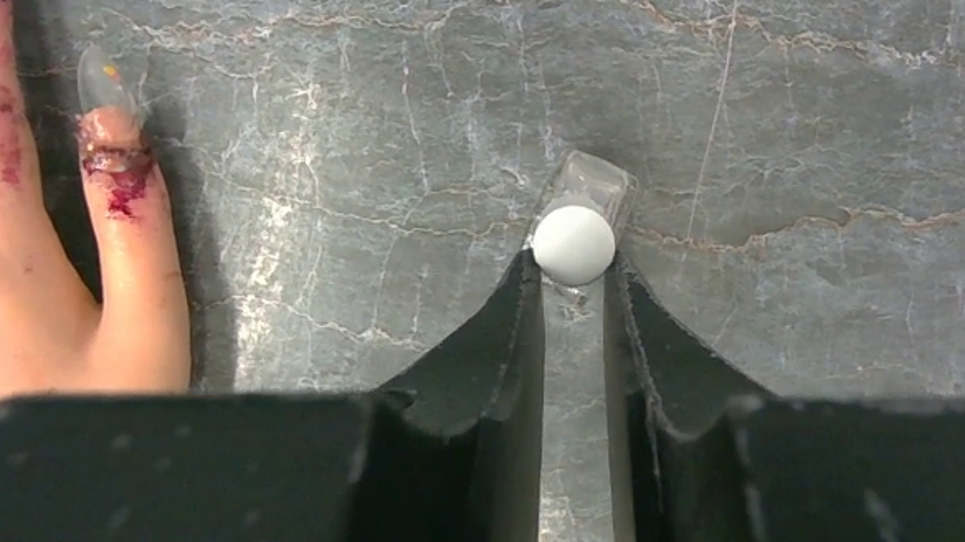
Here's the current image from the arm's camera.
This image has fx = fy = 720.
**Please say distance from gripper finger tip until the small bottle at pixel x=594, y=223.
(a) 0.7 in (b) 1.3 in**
(a) 0.7 in

